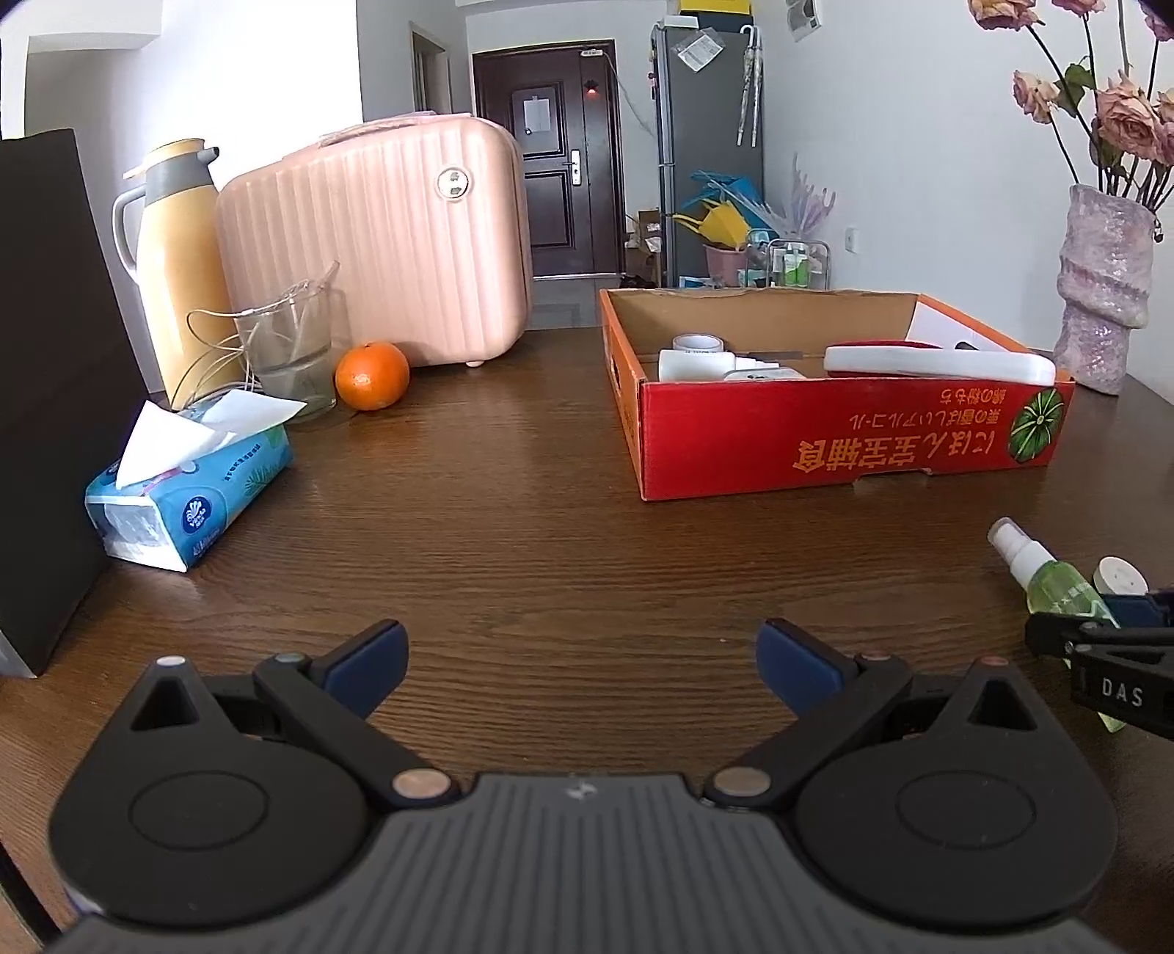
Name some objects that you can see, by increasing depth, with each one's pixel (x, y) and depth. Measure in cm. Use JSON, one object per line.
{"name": "blue tissue pack", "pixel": [169, 520], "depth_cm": 24.9}
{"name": "red cardboard box", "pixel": [684, 440], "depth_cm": 27.9}
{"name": "clear glass pitcher", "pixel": [285, 347], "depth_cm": 41.5}
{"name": "pink suitcase", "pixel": [423, 218], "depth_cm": 41.6}
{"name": "orange fruit", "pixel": [374, 376], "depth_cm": 41.8}
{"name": "white plastic bottle", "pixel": [673, 365], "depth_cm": 42.3}
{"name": "yellow thermos jug", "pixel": [177, 269], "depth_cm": 43.3}
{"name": "gray refrigerator", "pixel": [698, 113], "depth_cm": 237.6}
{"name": "dark brown door", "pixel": [559, 103], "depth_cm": 372.8}

